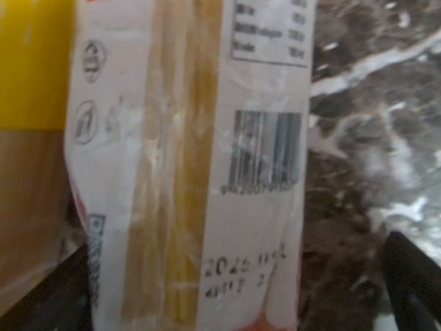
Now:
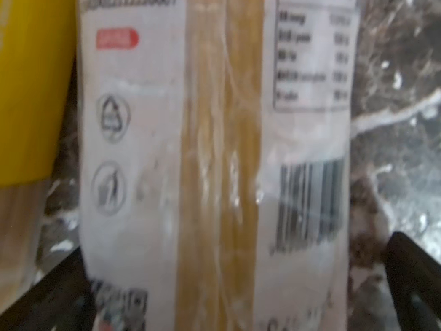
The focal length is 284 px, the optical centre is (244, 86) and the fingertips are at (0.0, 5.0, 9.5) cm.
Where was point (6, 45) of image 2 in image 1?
out of view
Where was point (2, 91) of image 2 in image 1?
[38, 42]
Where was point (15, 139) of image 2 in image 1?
[48, 88]
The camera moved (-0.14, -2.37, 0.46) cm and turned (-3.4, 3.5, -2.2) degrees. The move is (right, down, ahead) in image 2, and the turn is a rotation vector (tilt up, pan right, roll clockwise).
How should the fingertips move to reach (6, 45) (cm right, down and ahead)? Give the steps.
Same point in image 1: out of view, so can't triangulate
Estimated depth ≈ 8.4 cm
Right of the camera = (x − centre x) × depth / focal length = (6 − 244) × 8.4 / 284 = -7.0 cm
Down from the camera = (y − centre y) × depth / focal length = (45 − 86) × 8.4 / 284 = -1.2 cm
From the fingertips = (right, down, depth) − fingertips = (-7.0, -1.2, 8.4) − (0.0, 5.0, 9.5) = (-7.0, -6.2, -1.1) cm
Would closing now pinch that exact spot? no
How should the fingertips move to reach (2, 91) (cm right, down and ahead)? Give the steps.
Same point in image 1: (38, 42)
Lens distortion: small
Without the rotation = (38, 42) rotated by (3.4, -3.5, 2.2) degrees = (10, 13)
Shift in y = 13 − 91 = -78 px
Pixels from centre = 13 − 86 = -73 px
Depth = (focal length × move down − pixels from centre × move ahead) / shift = (284 × (-2.37) − (-73) × 0.46) / (-78) = (-673.08 − (-33.58)) / (-78) = -639.5 / (-78) = 8.2 cm
Right of the camera = (x − centre x) × depth / focal length = (2 − 244) × 8.2 / 284 = -7.0 cm
Down from the camera = (y − centre y) × depth / focal length = (91 − 86) × 8.2 / 284 = 0.1 cm
From the fingertips = (right, down, depth) − fingertips = (-7.0, 0.1, 8.2) − (0.0, 5.0, 9.5) = (-7.0, -4.9, -1.3) cm
Would closing now pinch that exact spot? no
